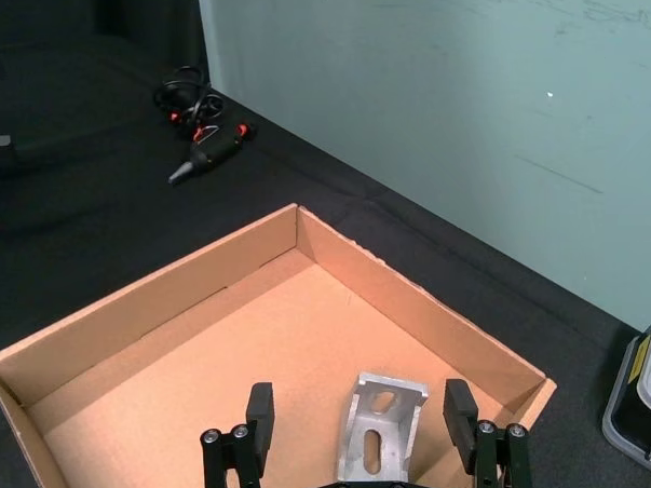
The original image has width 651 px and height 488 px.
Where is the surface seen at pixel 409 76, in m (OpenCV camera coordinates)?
(0.129, -0.257, 0.649)

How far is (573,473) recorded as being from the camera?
22.1 centimetres

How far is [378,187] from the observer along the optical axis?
0.402 m

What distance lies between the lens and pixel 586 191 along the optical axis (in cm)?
53.6

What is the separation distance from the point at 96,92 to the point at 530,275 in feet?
1.706

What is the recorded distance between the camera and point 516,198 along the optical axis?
2.000 ft

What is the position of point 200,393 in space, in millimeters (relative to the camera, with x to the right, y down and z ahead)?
(-70, 83, 236)

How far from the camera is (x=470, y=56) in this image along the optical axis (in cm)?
56.9

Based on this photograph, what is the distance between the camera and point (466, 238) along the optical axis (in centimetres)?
35.8

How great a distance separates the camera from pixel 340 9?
0.690 metres

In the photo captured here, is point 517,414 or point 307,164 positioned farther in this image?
point 307,164

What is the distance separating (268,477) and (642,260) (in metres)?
0.536

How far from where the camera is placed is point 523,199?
0.603m

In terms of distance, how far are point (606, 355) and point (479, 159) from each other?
0.399m

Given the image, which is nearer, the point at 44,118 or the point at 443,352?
the point at 443,352

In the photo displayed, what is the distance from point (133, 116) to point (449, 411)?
46.2 cm

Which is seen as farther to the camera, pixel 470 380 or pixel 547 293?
pixel 547 293

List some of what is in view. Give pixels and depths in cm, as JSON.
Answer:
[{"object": "silver angle iron", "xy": [380, 435], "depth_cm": 21.6}, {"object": "tan box", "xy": [146, 309], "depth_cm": 25.2}]
